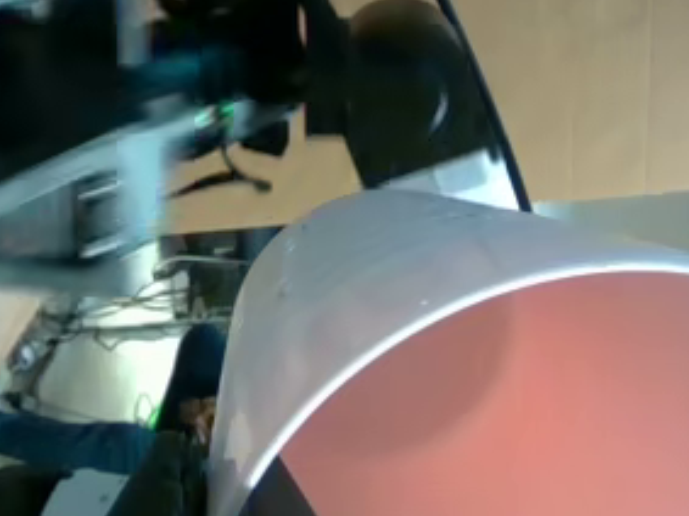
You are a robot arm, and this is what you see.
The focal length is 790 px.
1. depth of the cup at (585, 410)
a: 7.4cm
b: 14.3cm
b
2. What's the z-distance of the point at (361, 171) from the camera?
a: 15.8cm
b: 33.8cm
b
3. Tell me the distance from the viewpoint to the point at (488, 407).
a: 3.7cm
b: 7.7cm
c: 15.9cm
d: 1.8cm
c
4. How far away does the point at (20, 397) sit from the point where this was shot?
a: 149.5cm
b: 239.7cm
b
5. distance from the cup at (585, 410) to the point at (20, 397)?
a: 252.5cm
b: 376.6cm
a
6. how far is the point at (361, 171) from the point at (300, 42) in real life
a: 6.0cm
b: 11.5cm
a
7. Tell me the distance from the camera to the point at (98, 147).
a: 22.1cm
b: 37.3cm
a
